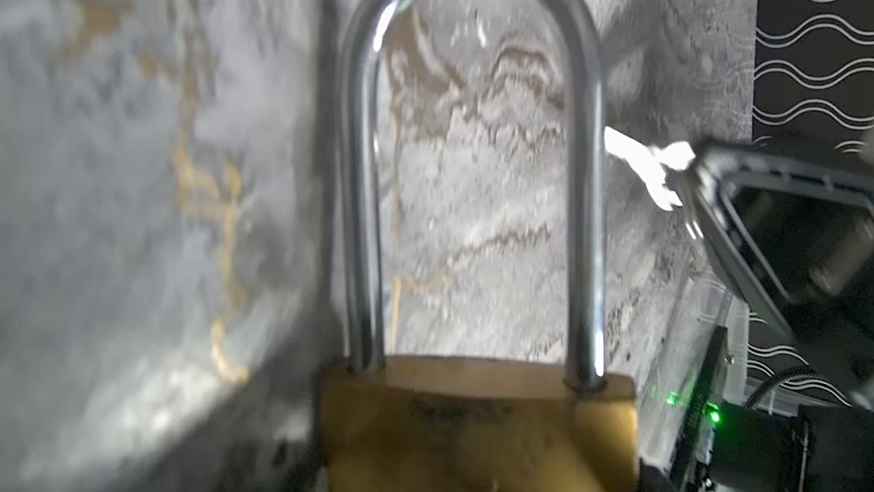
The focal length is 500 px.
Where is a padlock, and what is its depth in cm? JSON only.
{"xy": [480, 454], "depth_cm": 8.4}
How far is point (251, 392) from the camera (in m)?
0.09
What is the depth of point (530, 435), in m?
0.08
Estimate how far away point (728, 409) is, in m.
0.42
